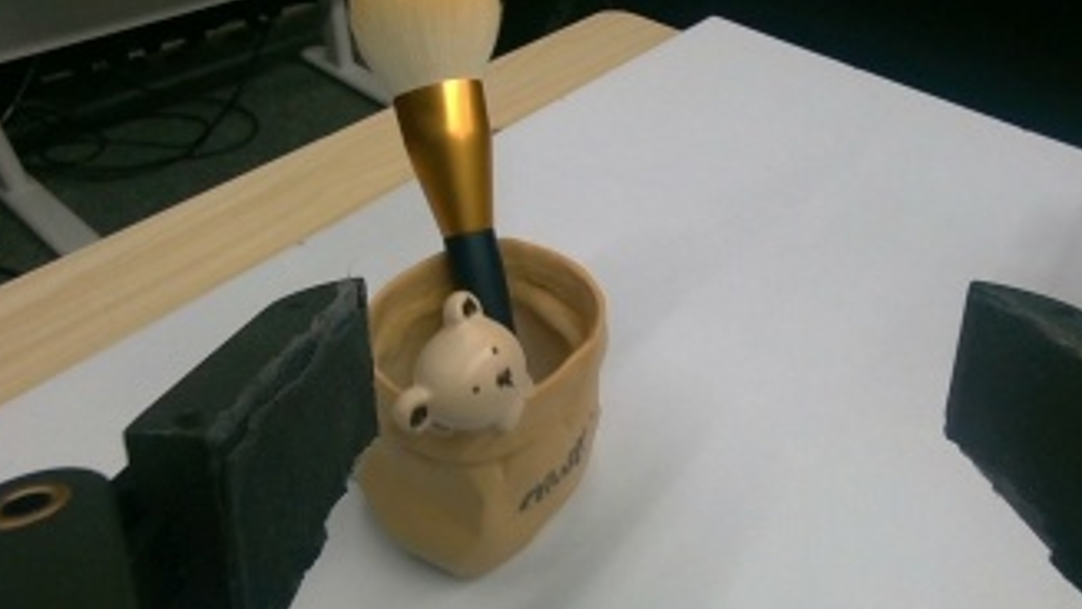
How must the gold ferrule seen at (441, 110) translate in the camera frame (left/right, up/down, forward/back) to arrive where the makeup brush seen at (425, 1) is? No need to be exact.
Left: 0 cm; up: 3 cm; back: 1 cm

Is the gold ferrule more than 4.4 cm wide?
No

